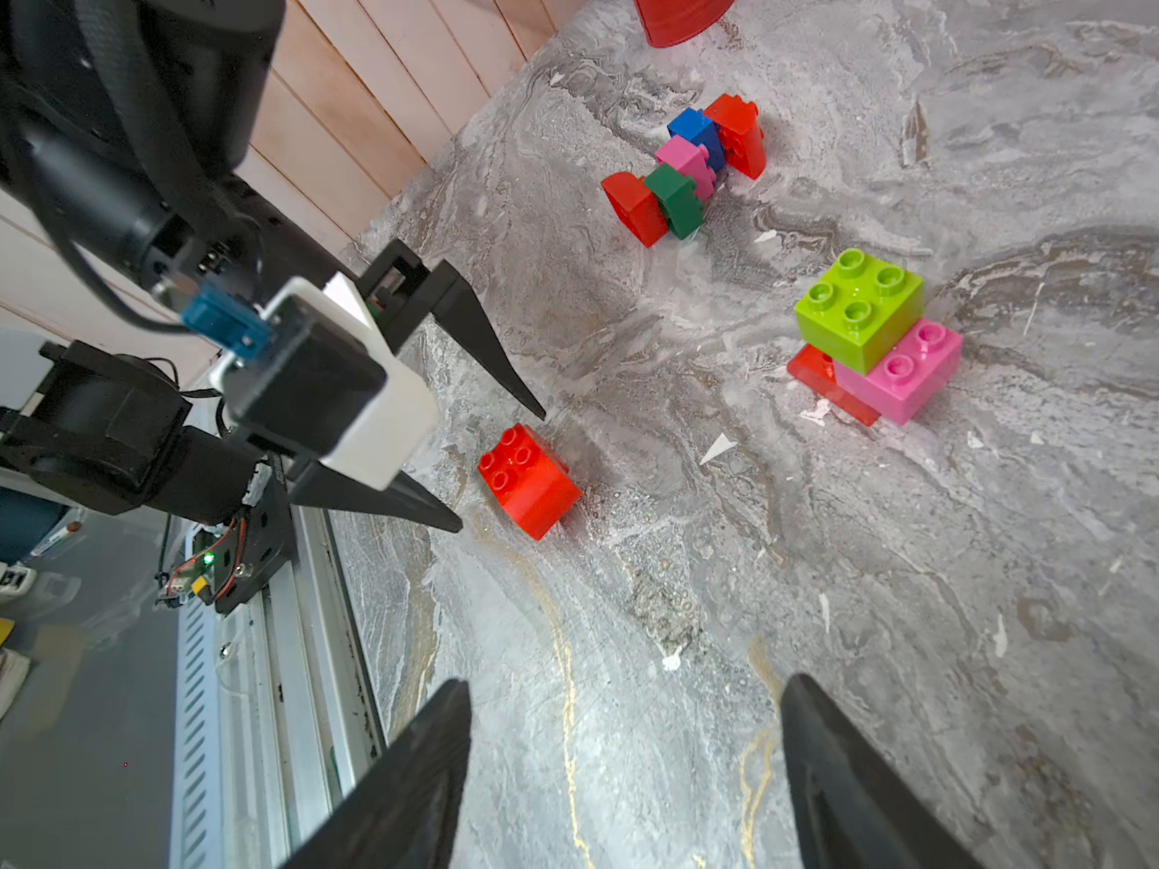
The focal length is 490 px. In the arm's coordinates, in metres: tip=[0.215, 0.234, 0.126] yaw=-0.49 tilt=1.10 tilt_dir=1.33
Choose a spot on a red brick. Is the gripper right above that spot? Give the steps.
Red brick: at (818, 378)
Going straight down, the gripper lands at: (763, 736)
Error right in the image: about 0.047 m
Error up in the image: about 0.129 m
Image right, in the arm's axes = (cos(yaw), sin(yaw)) = (cos(-0.49), sin(-0.49)) = (0.882, -0.471)
Image up, in the arm's axes = (-sin(yaw), cos(yaw)) = (0.471, 0.882)
Move = error right * image right + error up * image up = 0.047 * (0.882, -0.471) + 0.129 * (0.471, 0.882) = (0.102, 0.092) m
Target = tip + move = (0.215, 0.234) + (0.102, 0.092) = (0.317, 0.326) m
Distance to move = sqrt(0.102^2 + 0.092^2) = 0.137 m
Lined up (within 0.02 m)? 0.137 >= 0.02, so no
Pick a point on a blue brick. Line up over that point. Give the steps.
Blue brick: at (695, 128)
Going straight down, the gripper lands at: (763, 736)
Error right in the image: about 0.009 m, ignoring height (the point only appears left of the landing spot because of the viewpoint)
Error up in the image: about 0.319 m
Image right, in the arm's axes = (cos(yaw), sin(yaw)) = (cos(-0.49), sin(-0.49)) = (0.882, -0.471)
Image up, in the arm's axes = (-sin(yaw), cos(yaw)) = (0.471, 0.882)
Move = error right * image right + error up * image up = 0.009 * (0.882, -0.471) + 0.319 * (0.471, 0.882) = (0.158, 0.277) m
Target = tip + move = (0.215, 0.234) + (0.158, 0.277) = (0.373, 0.511) m
Distance to move = sqrt(0.158^2 + 0.277^2) = 0.319 m
Lined up to begin with (within 0.02 m)? 0.319 >= 0.02, so no
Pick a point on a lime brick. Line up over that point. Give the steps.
Lime brick: at (858, 309)
Going straight down, the gripper lands at: (763, 736)
Error right in the image: about 0.064 m
Error up in the image: about 0.119 m
Image right, in the arm's axes = (cos(yaw), sin(yaw)) = (cos(-0.49), sin(-0.49)) = (0.882, -0.471)
Image up, in the arm's axes = (-sin(yaw), cos(yaw)) = (0.471, 0.882)
Move = error right * image right + error up * image up = 0.064 * (0.882, -0.471) + 0.119 * (0.471, 0.882) = (0.112, 0.075) m
Target = tip + move = (0.215, 0.234) + (0.112, 0.075) = (0.327, 0.309) m
Distance to move = sqrt(0.112^2 + 0.075^2) = 0.135 m
Lined up to begin with (within 0.02 m)? 0.135 >= 0.02, so no
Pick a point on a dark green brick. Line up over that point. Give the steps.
Dark green brick: at (677, 197)
Going straight down, the gripper lands at: (763, 736)
Error right in the image: about -0.008 m
Error up in the image: about 0.268 m
Image right, in the arm's axes = (cos(yaw), sin(yaw)) = (cos(-0.49), sin(-0.49)) = (0.882, -0.471)
Image up, in the arm's axes = (-sin(yaw), cos(yaw)) = (0.471, 0.882)
Move = error right * image right + error up * image up = -0.008 * (0.882, -0.471) + 0.268 * (0.471, 0.882) = (0.119, 0.240) m
Target = tip + move = (0.215, 0.234) + (0.119, 0.240) = (0.334, 0.474) m
Distance to move = sqrt(0.119^2 + 0.240^2) = 0.268 m
Lined up to begin with (within 0.02 m)? 0.268 >= 0.02, so no
